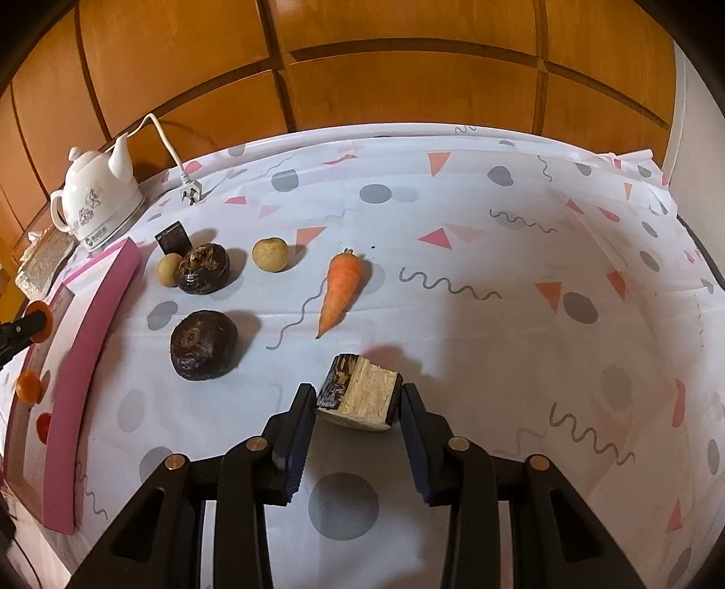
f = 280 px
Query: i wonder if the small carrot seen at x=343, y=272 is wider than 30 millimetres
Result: no
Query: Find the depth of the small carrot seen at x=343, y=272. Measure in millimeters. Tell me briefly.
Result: 170 millimetres from the camera.
